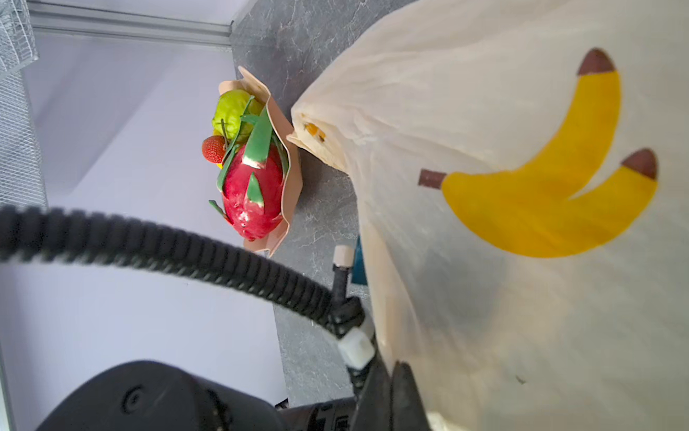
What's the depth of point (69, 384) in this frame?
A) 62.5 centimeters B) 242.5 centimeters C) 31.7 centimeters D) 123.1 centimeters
A)
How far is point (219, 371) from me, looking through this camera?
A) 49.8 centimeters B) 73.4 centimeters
B)
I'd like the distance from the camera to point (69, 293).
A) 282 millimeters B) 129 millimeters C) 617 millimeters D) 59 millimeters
C)
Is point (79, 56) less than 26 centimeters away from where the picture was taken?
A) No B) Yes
A)
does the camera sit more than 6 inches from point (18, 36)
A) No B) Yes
B)
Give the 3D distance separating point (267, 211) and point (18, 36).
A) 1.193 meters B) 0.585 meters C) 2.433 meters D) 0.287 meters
D)
